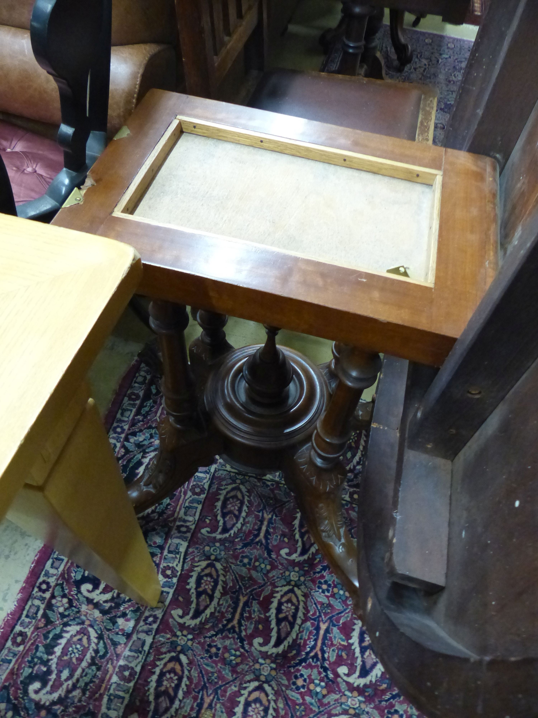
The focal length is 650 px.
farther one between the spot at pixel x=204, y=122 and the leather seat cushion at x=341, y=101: leather seat cushion at x=341, y=101
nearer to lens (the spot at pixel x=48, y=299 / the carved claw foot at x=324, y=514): spot at pixel x=48, y=299
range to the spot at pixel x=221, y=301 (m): 0.61
